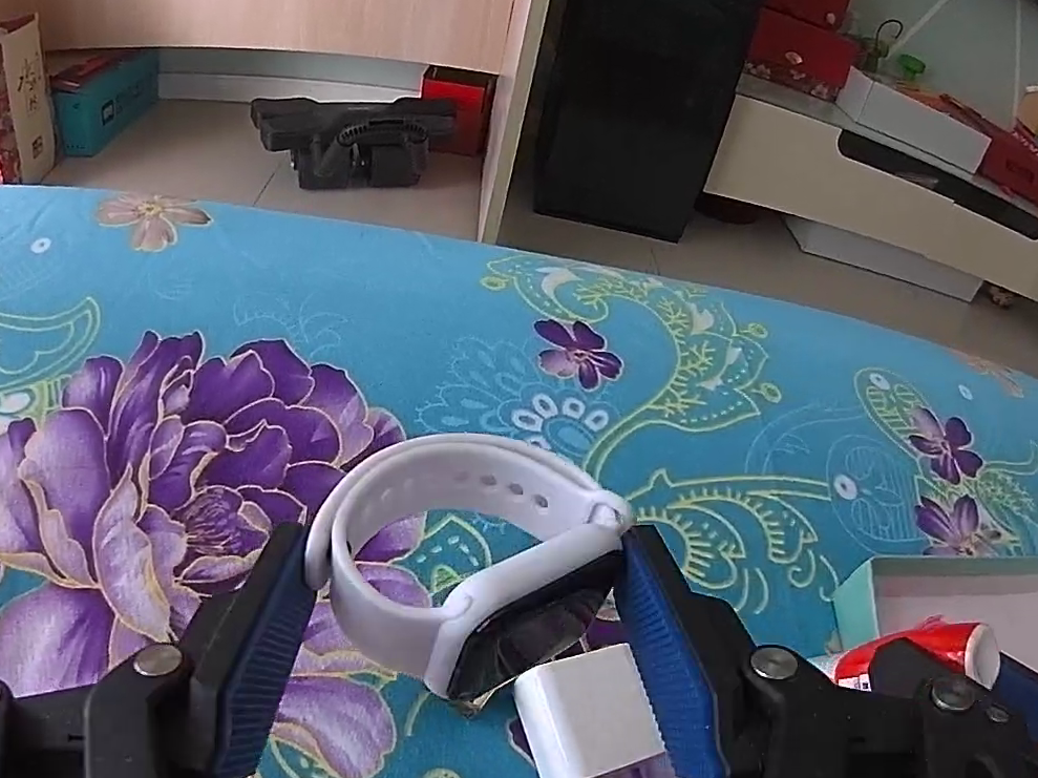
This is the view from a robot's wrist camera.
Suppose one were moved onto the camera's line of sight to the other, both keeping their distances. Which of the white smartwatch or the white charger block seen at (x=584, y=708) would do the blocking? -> the white smartwatch
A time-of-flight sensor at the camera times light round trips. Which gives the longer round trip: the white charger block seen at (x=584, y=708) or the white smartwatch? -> the white charger block
